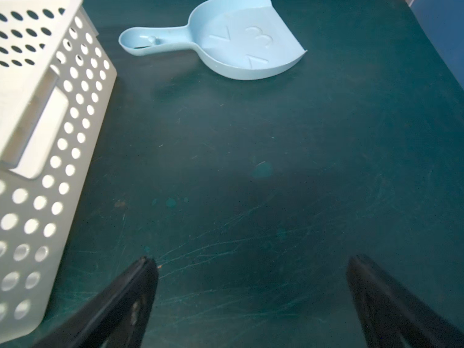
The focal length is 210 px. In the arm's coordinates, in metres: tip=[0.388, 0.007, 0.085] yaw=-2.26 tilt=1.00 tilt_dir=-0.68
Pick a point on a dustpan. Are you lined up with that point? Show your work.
Dustpan: pixel (249, 40)
Where the gripper would land if it went straight down: (255, 280)
Gap right in the picture ≈ -0.005 m
Gap up in the picture ≈ 0.251 m
Picture right, in the arm's axes = (cos(yaw), sin(yaw)) = (cos(-2.26), sin(-2.26)) = (-0.636, -0.772)
Picture up, in the arm's axes = (-sin(yaw), cos(yaw)) = (0.772, -0.636)
Move = gap right * picture right + gap up * picture up = -0.005 * (-0.636, -0.772) + 0.251 * (0.772, -0.636) = (0.197, -0.156) m
Target = tip + move = (0.388, 0.007) + (0.197, -0.156) = (0.585, -0.149) m
Distance to move = sqrt(0.197^2 + (-0.156)^2) = 0.251 m
Lined up (within 0.02 m)? 0.251 >= 0.02, so no
